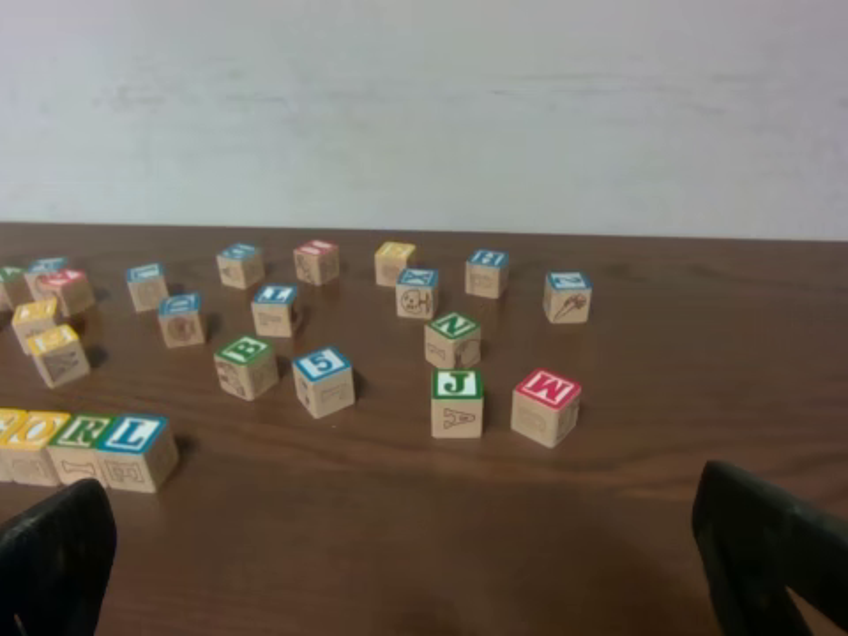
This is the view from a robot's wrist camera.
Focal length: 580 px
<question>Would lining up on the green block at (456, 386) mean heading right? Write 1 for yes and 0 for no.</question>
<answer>1</answer>
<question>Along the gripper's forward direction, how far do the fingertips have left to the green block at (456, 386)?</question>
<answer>around 0.224 m</answer>
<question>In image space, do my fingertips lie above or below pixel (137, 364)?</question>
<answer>below</answer>
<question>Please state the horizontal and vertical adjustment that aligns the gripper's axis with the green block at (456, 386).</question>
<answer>0.038 m right, 0.110 m down</answer>
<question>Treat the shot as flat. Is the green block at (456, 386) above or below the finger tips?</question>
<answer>above</answer>
